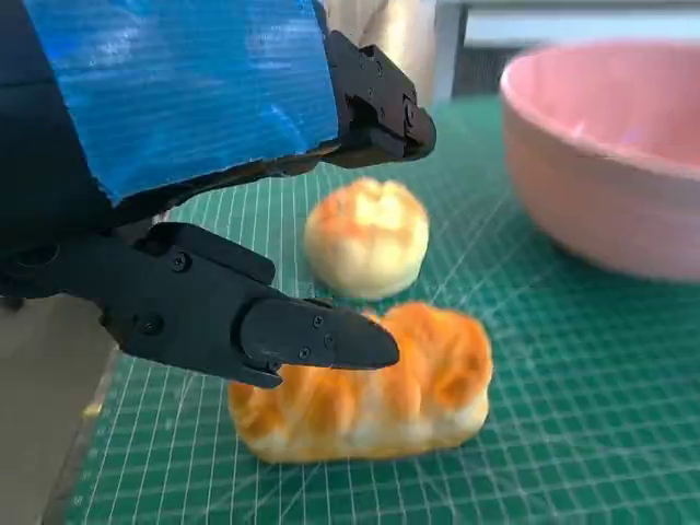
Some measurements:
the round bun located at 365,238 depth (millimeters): 230
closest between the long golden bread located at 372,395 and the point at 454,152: long golden bread located at 372,395
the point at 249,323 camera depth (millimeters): 88
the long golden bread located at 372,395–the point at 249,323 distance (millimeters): 88
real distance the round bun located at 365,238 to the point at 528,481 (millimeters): 133
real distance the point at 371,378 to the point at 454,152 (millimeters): 279
